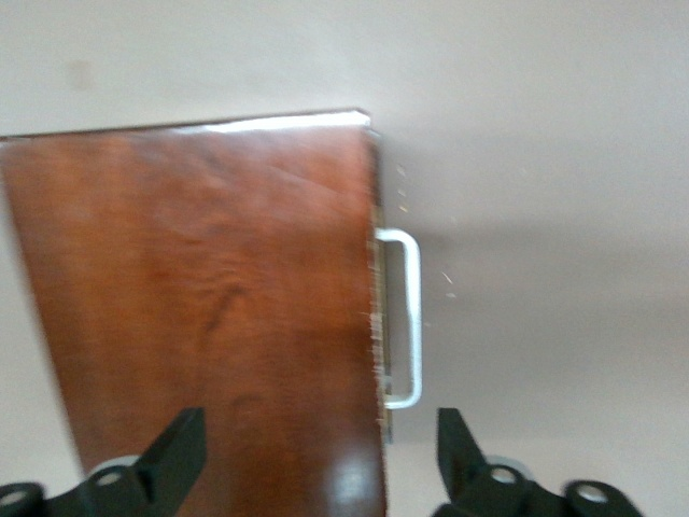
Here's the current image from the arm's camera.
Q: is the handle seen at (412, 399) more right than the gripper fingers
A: Yep.
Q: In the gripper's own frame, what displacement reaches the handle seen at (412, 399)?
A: 0.072 metres right, then 0.087 metres down, then 0.226 metres forward.
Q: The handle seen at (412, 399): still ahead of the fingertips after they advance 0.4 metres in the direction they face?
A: Nope.
